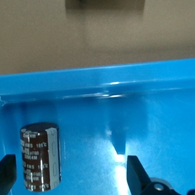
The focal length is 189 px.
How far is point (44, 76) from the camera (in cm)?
12.5
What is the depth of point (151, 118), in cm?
15.9
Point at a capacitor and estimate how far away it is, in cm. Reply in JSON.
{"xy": [41, 157], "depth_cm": 13.4}
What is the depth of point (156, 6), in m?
0.148
